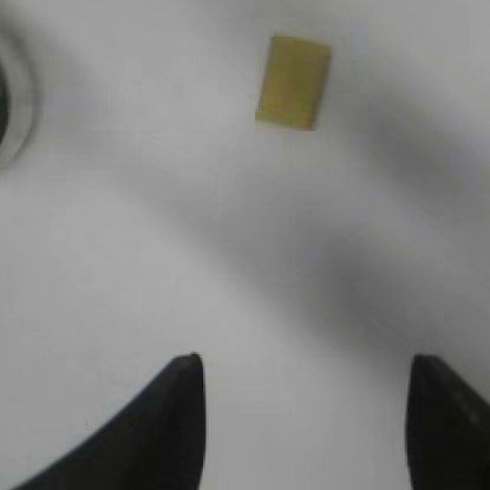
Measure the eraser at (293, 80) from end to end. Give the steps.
Real span: about 3.3 cm
Edge pixels: (284, 126), (303, 37)
Span in the image = sqrt((303 - 284)^2 + (126 - 37)^2) = 91 px
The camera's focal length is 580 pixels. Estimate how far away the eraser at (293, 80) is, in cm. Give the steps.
Distance from the camera = focal length * real span / span in the image = 580 * 3.3 / 91 = 21.0 cm
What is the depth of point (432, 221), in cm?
23.9
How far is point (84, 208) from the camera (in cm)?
24.0
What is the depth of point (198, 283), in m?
0.246
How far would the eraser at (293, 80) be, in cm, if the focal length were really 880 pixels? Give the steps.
Distance from the camera = focal length * real span / span in the image = 880 * 3.3 / 91 = 31.9 cm
